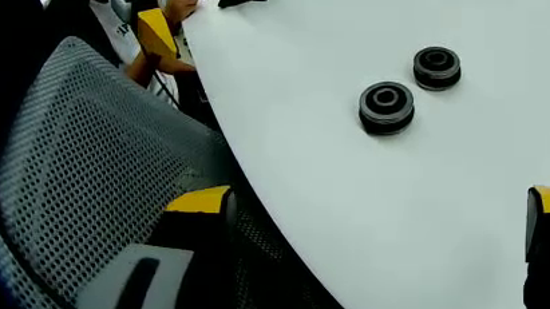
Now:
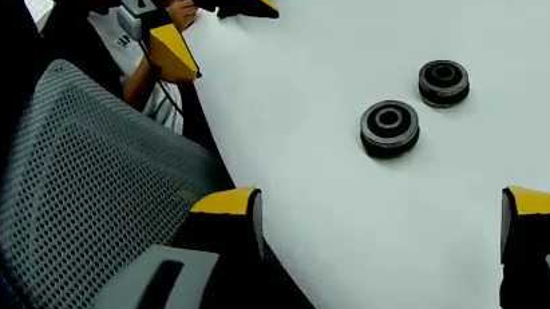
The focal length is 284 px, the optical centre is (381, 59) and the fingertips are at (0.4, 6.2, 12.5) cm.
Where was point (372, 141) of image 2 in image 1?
[370, 117]
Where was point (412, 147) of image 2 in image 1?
[407, 125]
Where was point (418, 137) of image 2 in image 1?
[412, 116]
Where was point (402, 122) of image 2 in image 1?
[398, 101]
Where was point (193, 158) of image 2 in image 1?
[197, 136]
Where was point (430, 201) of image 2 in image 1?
[424, 176]
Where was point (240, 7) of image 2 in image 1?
out of view
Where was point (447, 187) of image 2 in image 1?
[441, 164]
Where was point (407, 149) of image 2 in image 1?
[402, 126]
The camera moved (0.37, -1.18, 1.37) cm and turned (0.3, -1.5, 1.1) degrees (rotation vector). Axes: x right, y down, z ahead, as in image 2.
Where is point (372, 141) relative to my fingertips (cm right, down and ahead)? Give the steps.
In image 1: (370, 117)
Lens distortion: small
Corrected for the turn = (370, 117) rotated by (-0.3, 1.5, -1.1) degrees = (379, 119)
Parallax in y = 119 - 141 = -22 px
Pixels from centre = 119 - 59 = 60 px
Depth = (focal length * move down - pixels from centre * move ahead) / parallax = (284 * (-1.18) - 60 * 1.37) / (-22) = (-335.12 - 82.2) / (-22) = -417.32 / (-22) = 19.0 cm
Right of the camera = (x - centre x) * depth / focal length = (372 - 381) * 19.0 / 284 = -0.6 cm
Down from the camera = (y - centre y) * depth / focal length = (141 - 59) * 19.0 / 284 = 5.5 cm
Offset = (right, down, depth) - fingertips = (-0.6, 5.5, 19.0) - (0.4, 6.2, 12.5) = (-1.0, -0.7, 6.5) cm
Would closing now pinch that exact spot? no
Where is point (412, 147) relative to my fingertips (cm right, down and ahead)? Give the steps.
In image 1: (407, 125)
Lens distortion: small
Corrected for the turn = (407, 125) rotated by (-0.3, 1.5, -1.1) degrees = (416, 126)
Parallax in y = 126 - 147 = -21 px
Pixels from centre = 126 - 59 = 67 px
Depth = (focal length * move down - pixels from centre * move ahead) / parallax = (284 * (-1.18) - 67 * 1.37) / (-21) = (-335.12 - 91.79) / (-21) = -426.91 / (-21) = 20.3 cm
Right of the camera: about 2.3 cm
Down from the camera: about 6.6 cm
Offset = (right, down, depth) - fingertips = (2.3, 6.6, 20.3) - (0.4, 6.2, 12.5) = (1.9, 0.4, 7.8) cm
Would closing now pinch that exact spot? no
